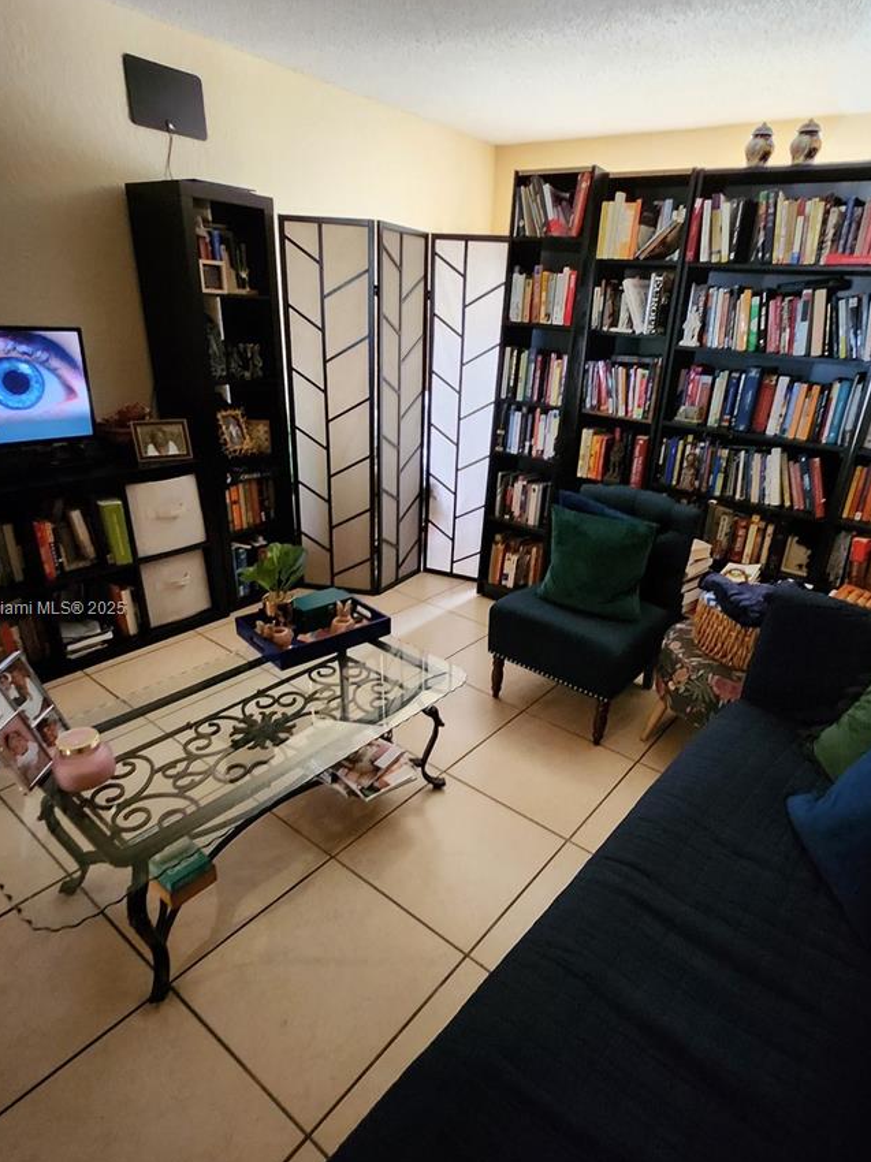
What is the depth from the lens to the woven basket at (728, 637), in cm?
210.0
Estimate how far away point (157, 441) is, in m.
2.605
